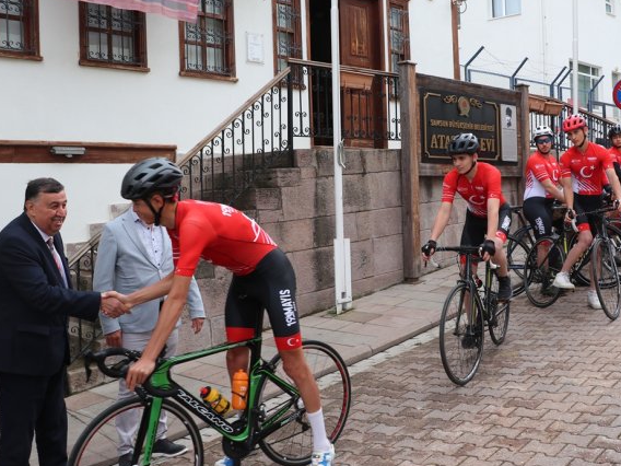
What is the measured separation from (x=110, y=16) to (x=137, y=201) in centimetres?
618

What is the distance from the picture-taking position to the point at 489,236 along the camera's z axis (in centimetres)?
598

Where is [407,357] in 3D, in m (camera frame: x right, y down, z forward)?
(0.97, 1.24, 7.09)

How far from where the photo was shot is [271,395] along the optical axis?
4297mm

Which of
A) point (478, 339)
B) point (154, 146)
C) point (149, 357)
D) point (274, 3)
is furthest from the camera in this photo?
point (274, 3)

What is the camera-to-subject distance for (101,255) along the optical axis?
4678 mm

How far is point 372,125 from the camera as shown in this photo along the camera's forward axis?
34.3 ft

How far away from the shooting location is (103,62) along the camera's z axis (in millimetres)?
8951

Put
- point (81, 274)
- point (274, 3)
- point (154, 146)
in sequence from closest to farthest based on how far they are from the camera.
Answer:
point (81, 274) < point (154, 146) < point (274, 3)

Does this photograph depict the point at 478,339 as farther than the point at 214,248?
Yes

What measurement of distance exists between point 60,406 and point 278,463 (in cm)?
135

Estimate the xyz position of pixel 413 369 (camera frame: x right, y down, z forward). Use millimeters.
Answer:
(968, 1275, 6632)

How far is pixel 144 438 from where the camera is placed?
3782 mm

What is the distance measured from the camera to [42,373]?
3.84 m

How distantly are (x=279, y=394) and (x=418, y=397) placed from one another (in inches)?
71.4

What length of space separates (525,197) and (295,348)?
18.2 ft

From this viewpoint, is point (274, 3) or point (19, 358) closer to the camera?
point (19, 358)

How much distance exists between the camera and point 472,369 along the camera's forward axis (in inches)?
241

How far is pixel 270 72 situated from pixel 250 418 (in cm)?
770

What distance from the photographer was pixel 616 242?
8.84 meters

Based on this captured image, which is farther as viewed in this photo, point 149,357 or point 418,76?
point 418,76

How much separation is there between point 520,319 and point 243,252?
5.09 meters

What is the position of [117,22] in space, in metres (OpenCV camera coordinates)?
(-2.48, -2.70, 9.24)
